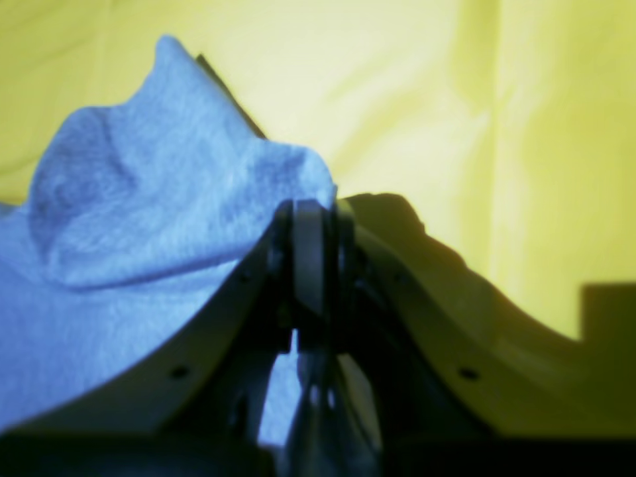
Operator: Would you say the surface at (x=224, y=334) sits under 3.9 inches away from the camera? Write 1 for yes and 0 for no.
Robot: 1
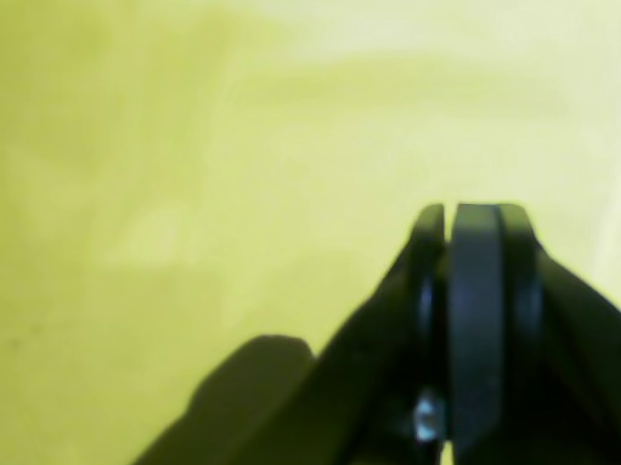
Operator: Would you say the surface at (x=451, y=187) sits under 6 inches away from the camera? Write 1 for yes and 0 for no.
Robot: 0
